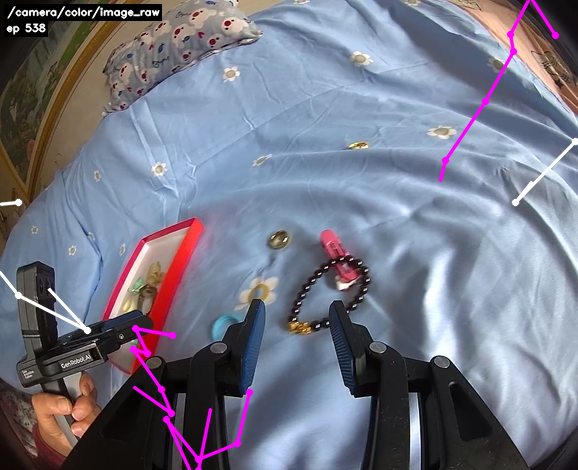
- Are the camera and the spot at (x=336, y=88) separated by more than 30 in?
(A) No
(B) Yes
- (A) No
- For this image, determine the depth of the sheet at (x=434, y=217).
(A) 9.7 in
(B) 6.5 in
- (B) 6.5 in
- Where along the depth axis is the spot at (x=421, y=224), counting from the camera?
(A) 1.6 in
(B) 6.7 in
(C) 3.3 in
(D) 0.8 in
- (B) 6.7 in
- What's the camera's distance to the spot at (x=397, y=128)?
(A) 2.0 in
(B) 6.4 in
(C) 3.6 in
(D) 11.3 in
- (D) 11.3 in
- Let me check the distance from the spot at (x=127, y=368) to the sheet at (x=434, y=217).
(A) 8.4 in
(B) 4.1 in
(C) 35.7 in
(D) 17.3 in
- (D) 17.3 in
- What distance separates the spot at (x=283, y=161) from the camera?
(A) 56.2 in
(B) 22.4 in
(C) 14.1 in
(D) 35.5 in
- (C) 14.1 in
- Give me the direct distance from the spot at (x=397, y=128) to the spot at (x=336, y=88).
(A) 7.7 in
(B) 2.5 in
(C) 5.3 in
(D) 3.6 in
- (A) 7.7 in
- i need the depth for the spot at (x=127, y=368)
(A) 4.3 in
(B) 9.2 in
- (B) 9.2 in
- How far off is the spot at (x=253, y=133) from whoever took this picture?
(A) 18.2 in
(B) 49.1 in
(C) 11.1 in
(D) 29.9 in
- (A) 18.2 in
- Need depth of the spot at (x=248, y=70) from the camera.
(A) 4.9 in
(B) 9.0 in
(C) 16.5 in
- (C) 16.5 in
